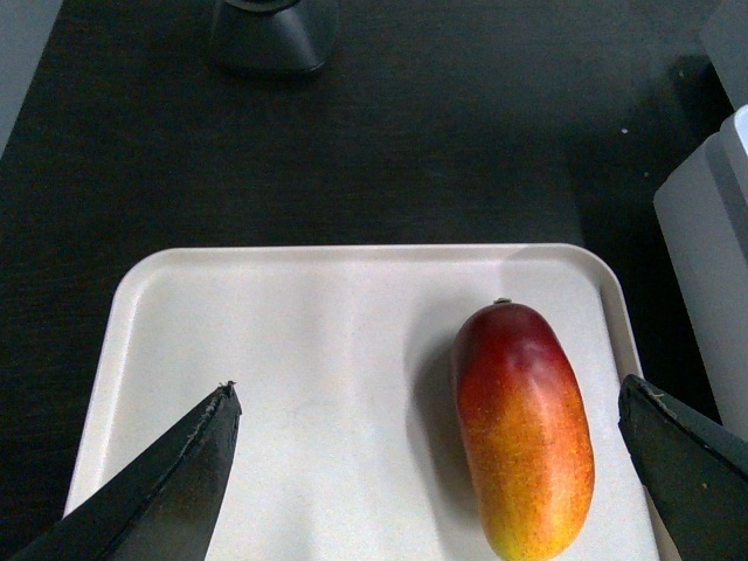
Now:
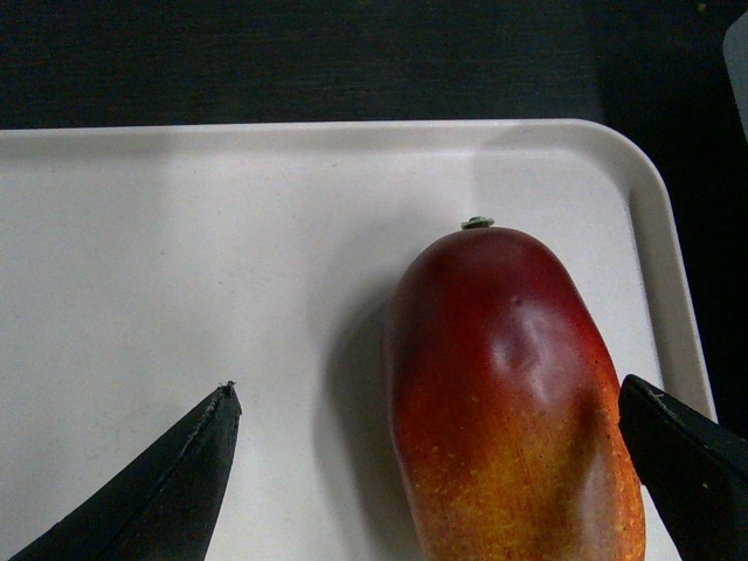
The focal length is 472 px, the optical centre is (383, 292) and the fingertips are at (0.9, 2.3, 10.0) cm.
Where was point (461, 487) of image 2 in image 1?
[492, 427]
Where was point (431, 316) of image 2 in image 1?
[476, 346]
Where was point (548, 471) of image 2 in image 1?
[535, 417]
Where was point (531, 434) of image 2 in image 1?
[526, 398]
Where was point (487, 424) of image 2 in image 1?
[505, 395]
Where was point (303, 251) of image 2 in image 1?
[400, 317]
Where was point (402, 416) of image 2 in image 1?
[462, 394]
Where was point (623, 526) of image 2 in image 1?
[576, 451]
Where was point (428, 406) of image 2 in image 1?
[475, 388]
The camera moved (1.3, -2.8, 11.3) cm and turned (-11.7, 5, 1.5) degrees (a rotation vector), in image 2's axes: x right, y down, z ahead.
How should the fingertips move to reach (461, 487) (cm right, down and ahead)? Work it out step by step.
In image 1: (492, 427)
Lens distortion: small
Without the rotation = (492, 427) rotated by (11.7, -5, -1.5) degrees = (448, 324)
Shift in y = 324 - 487 = -163 px
Pixels from centre = 324 - 292 = 32 px
Depth = (focal length × move down - pixels from centre × move ahead) / shift = (472 × (-2.8) - 32 × 11.3) / (-163) = (-1321.6 - 361.6) / (-163) = -1683.2 / (-163) = 10.3 cm
Right of the camera = (x - centre x) × depth / focal length = (461 - 383) × 10.3 / 472 = 1.7 cm
Down from the camera = (y - centre y) × depth / focal length = (487 - 292) × 10.3 / 472 = 4.3 cm
From the fingertips = (right, down, depth) - fingertips = (1.7, 4.3, 10.3) - (0.9, 2.3, 10.0) = (0.8, 2.0, 0.3) cm
Between the fingers? no
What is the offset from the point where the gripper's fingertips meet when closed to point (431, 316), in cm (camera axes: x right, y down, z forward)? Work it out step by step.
In image 1: (476, 346)
Lens distortion: small
Without the rotation = (476, 346) rotated by (11.7, -5, -1.5) degrees = (434, 247)
Shift in y = 247 - 316 = -69 px
Pixels from centre = 247 - 292 = -45 px
Depth = (focal length × move down - pixels from centre × move ahead) / shift = (472 × (-2.8) - (-45) × 11.3) / (-69) = (-1321.6 - (-508.5)) / (-69) = -813.1 / (-69) = 11.8 cm
Right of the camera = (x - centre x) × depth / focal length = (431 - 383) × 11.8 / 472 = 1.2 cm
Down from the camera = (y - centre y) × depth / focal length = (316 - 292) × 11.8 / 472 = 0.6 cm
From the fingertips = (right, down, depth) - fingertips = (1.2, 0.6, 11.8) - (0.9, 2.3, 10.0) = (0.3, -1.7, 1.8) cm
Between the fingers? no
